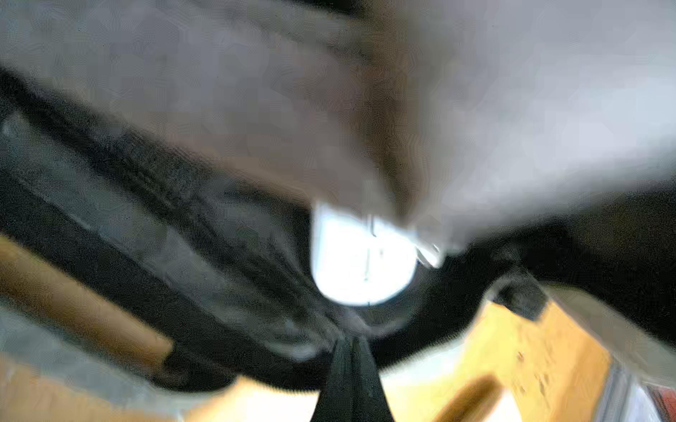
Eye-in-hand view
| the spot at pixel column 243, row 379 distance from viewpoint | 13 cm |
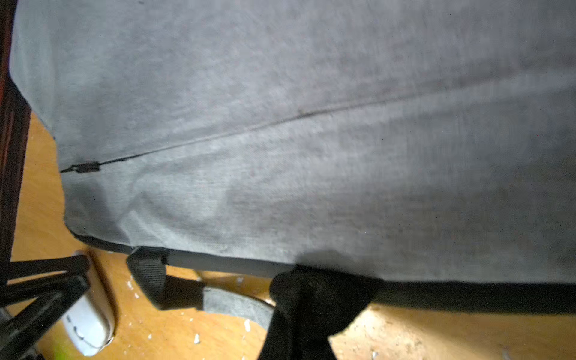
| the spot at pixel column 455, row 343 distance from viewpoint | 10 cm |
